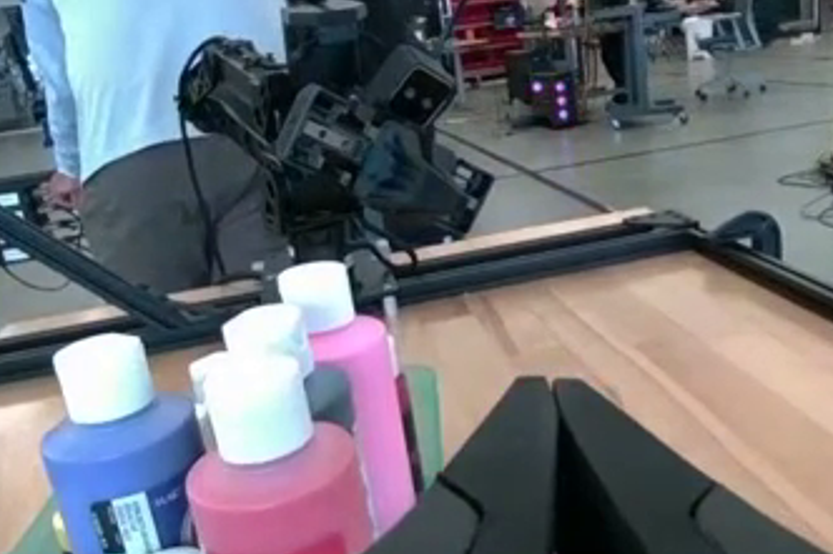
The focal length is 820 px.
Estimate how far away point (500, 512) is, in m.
0.069
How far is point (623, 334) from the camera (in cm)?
64.3
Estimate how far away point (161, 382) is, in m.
0.664
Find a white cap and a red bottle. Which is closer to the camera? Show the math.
White cap: pixel (101, 367), depth ≈ 26.3 cm
Red bottle: pixel (274, 490), depth ≈ 22.1 cm
Comparison: 22.1 < 26.3
Closer: red bottle
